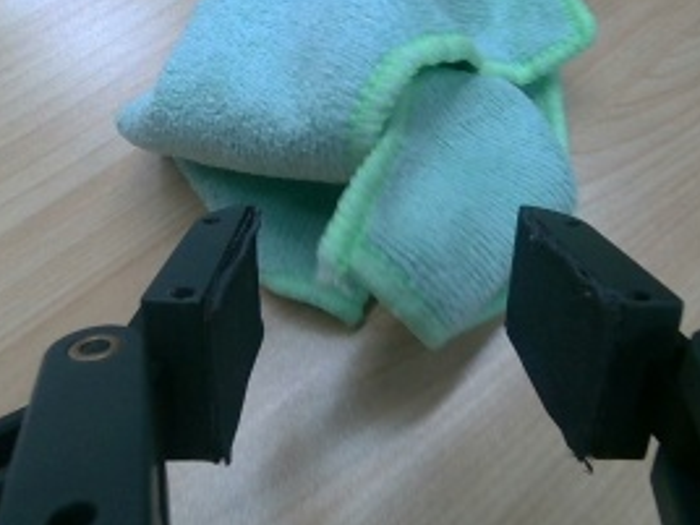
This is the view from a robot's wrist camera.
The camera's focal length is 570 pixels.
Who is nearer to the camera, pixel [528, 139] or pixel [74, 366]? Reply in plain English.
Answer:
Looks like pixel [74, 366].
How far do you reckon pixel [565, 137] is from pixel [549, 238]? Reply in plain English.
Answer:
I get 11.5 cm.
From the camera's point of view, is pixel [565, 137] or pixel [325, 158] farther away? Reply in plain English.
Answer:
Pixel [565, 137] is deeper.
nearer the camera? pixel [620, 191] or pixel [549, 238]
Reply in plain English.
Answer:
Pixel [549, 238], by the look of it.
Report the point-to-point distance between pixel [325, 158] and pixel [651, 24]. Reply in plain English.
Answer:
Around 16.7 cm.
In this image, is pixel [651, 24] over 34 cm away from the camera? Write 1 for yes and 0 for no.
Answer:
0
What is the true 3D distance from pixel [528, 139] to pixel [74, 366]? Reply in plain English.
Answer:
Somewhere around 12.2 cm.
